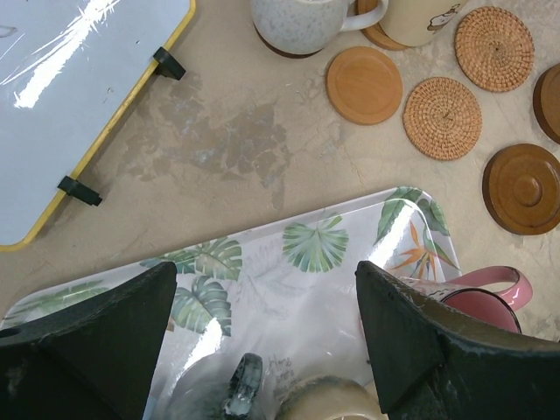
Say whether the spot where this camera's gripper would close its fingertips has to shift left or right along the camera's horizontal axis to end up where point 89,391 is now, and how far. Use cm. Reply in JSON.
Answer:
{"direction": "left", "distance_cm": 3.9}

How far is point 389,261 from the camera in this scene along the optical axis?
369 mm

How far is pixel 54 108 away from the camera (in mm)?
287

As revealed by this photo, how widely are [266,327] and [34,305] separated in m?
0.216

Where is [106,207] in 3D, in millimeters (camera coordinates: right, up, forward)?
(-176, 5, 333)

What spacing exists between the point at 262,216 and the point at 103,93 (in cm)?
18.8

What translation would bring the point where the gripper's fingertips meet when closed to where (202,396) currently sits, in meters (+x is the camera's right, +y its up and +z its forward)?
(-0.060, -0.128, 0.133)

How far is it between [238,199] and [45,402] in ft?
0.959

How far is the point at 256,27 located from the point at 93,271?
0.293 meters

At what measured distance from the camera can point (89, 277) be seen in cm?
31.6

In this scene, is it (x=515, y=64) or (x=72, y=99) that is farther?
(x=515, y=64)

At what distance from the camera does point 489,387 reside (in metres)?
0.056

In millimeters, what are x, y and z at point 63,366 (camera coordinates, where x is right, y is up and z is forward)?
(-47, -33, 71)

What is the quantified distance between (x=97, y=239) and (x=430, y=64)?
416mm

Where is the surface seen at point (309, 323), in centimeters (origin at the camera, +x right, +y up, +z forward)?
(2.5, -11.3, 34.8)

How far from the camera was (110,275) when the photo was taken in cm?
32.0

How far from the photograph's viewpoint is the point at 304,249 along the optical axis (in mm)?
355

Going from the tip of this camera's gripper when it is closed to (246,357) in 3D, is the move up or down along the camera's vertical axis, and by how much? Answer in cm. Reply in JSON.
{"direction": "down", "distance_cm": 9.5}

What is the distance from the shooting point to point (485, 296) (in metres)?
0.259

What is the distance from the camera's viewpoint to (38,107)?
28.0 cm

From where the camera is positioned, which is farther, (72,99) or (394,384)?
(72,99)

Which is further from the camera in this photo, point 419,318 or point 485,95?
point 485,95

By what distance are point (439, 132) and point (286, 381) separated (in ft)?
1.052

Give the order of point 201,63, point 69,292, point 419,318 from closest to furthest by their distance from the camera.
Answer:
point 419,318, point 69,292, point 201,63

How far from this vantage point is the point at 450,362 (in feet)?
0.222

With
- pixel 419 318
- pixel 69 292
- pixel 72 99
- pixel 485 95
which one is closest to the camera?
pixel 419 318

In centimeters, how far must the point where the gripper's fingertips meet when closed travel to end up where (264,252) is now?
20.1
